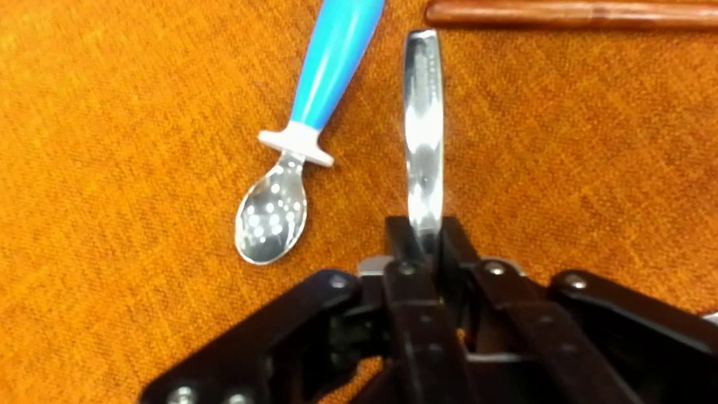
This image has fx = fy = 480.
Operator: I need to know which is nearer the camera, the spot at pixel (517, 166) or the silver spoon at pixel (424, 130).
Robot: silver spoon at pixel (424, 130)
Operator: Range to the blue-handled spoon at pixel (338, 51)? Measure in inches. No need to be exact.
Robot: 7
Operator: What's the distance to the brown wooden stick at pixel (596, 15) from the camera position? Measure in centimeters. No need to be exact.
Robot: 19
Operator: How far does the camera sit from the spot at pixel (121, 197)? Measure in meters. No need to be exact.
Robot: 0.21
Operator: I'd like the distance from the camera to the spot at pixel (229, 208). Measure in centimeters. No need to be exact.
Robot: 20
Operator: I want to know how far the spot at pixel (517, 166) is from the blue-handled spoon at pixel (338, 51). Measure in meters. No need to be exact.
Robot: 0.08
